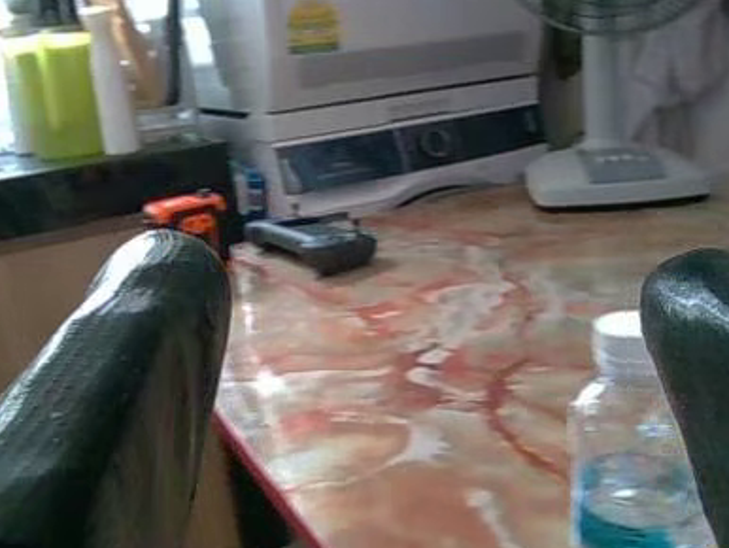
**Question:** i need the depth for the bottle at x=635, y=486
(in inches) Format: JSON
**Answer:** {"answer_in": 11.4}

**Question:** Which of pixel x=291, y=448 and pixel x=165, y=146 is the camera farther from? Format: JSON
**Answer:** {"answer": "pixel x=165, y=146"}

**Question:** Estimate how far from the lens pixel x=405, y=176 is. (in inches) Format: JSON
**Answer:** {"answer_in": 50.8}

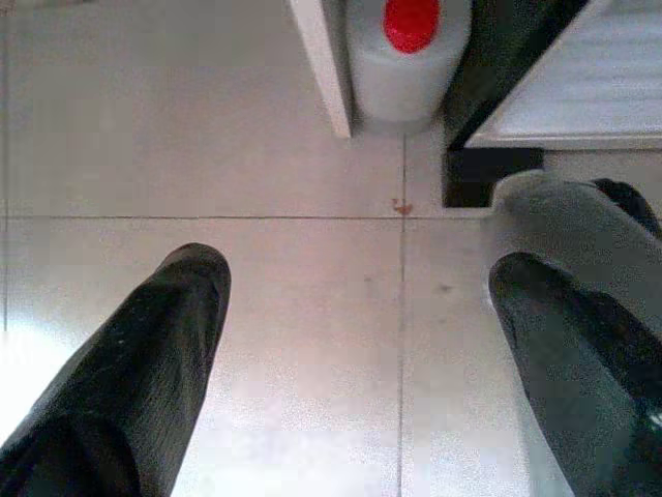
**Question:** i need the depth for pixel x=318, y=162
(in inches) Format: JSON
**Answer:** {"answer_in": 22.0}

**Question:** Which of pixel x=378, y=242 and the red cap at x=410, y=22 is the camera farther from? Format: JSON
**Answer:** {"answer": "pixel x=378, y=242"}

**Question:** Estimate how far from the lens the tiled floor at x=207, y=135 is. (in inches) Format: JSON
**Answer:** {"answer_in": 22.9}

